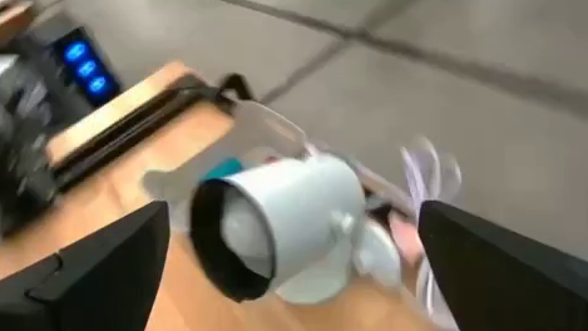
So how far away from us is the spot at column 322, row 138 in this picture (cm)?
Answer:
187.4 cm
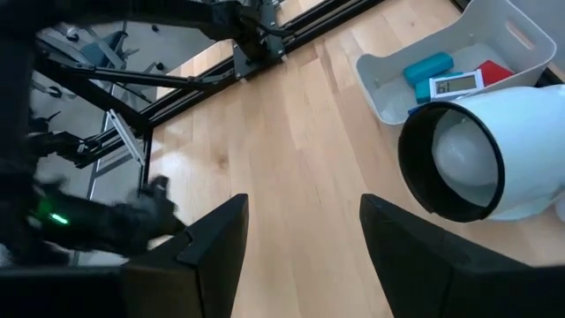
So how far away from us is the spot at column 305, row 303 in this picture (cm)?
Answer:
38.8 cm
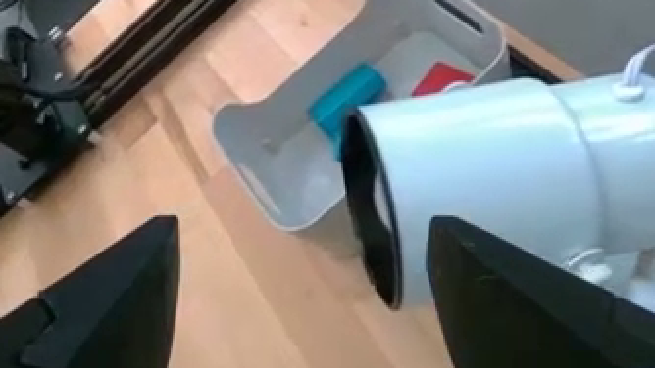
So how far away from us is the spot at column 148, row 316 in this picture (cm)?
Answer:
8.4 cm
